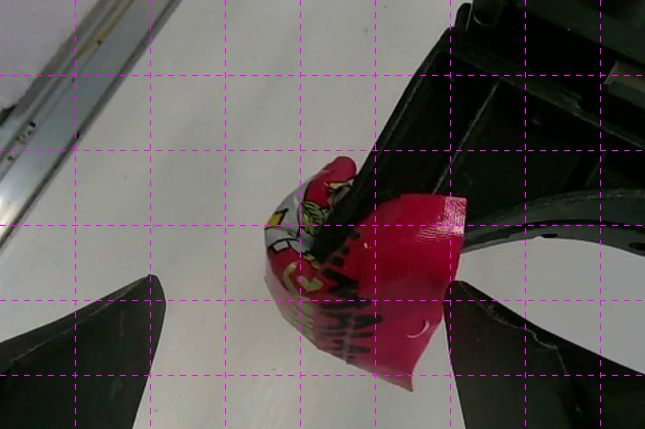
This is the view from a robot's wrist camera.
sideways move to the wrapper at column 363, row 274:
Right 18 mm.
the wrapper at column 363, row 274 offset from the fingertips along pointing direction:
7 mm.
